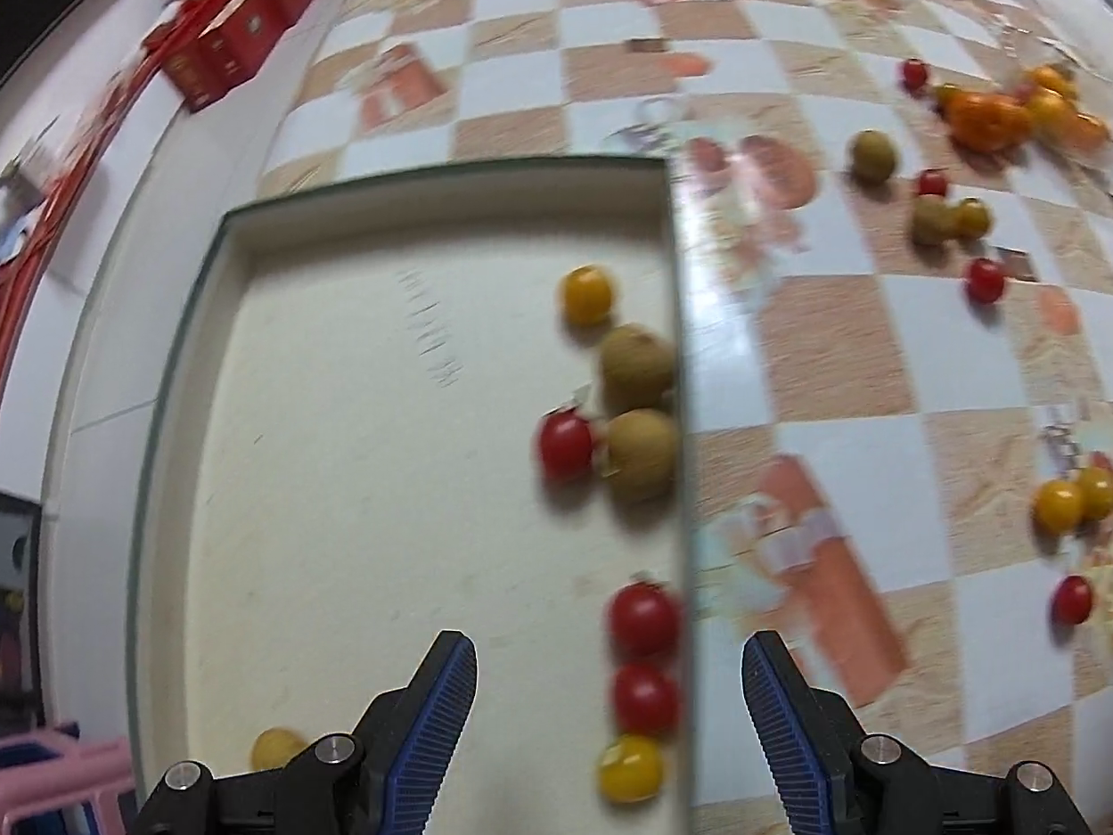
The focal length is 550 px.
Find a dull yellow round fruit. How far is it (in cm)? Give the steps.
Position in the image: (635, 358)
Opposite edges: (600, 366), (675, 366)
Span in the image = 675 - 600 = 75 px
Real span ≈ 2.5 cm
Distance = focal length * real span / span in the image = 550 * 2.5 / 75 = 18.3 cm
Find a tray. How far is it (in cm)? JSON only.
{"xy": [343, 499], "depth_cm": 18.9}
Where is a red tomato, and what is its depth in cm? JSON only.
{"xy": [645, 697], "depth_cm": 15.9}
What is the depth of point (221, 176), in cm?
99.0
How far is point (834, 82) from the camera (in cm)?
23.7
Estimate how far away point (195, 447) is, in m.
0.19
